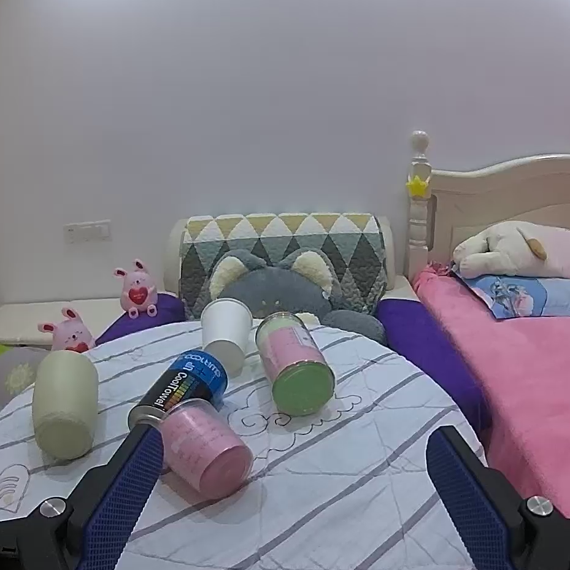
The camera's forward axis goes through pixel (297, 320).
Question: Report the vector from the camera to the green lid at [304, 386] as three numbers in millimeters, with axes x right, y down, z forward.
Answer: (11, 57, 372)

